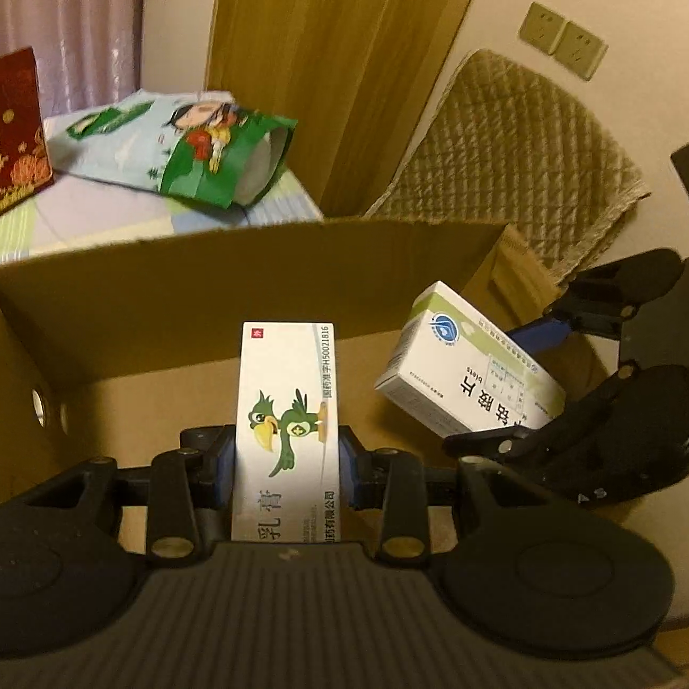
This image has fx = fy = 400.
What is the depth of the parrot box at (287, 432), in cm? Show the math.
Actual size ≈ 3.6 cm
Edges: (236, 431), (337, 433)
Apparent size = √((337 - 236)² + (433 - 431)²) = 101 px
Depth = focal length × actual size / apparent size = 400 × 3.6 / 101 = 14.3 cm
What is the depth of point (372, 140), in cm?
78.1
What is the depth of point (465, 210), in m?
0.660
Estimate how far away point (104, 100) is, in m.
1.108
